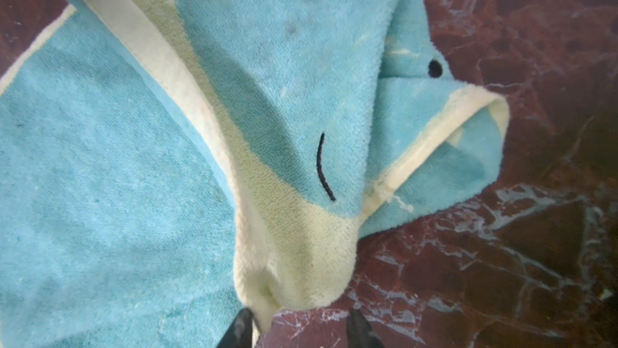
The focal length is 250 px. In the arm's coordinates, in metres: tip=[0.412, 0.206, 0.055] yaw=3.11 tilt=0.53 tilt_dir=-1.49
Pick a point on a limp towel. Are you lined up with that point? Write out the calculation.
Limp towel: pixel (234, 116)
Spot straight below the gripper: (298, 281)
Error right in the image ~ -0.035 m
Error up in the image ~ 0.085 m
Image right, in the arm's axes = (cos(yaw), sin(yaw)) = (cos(3.11), sin(3.11)) = (-1.000, 0.032)
Image up, in the arm's axes = (-sin(yaw), cos(yaw)) = (-0.032, -1.000)
Move = error right * image right + error up * image up = -0.035 * (-1.000, 0.032) + 0.085 * (-0.032, -1.000) = (0.032, -0.086) m
Goal = tip + move = (0.412, 0.206) + (0.032, -0.086) = (0.444, 0.120) m
Distance to move = sqrt(0.032**2 + (-0.086)**2) = 0.092 m
Lined up (within 0.02 m)? 0.092 >= 0.02, so no
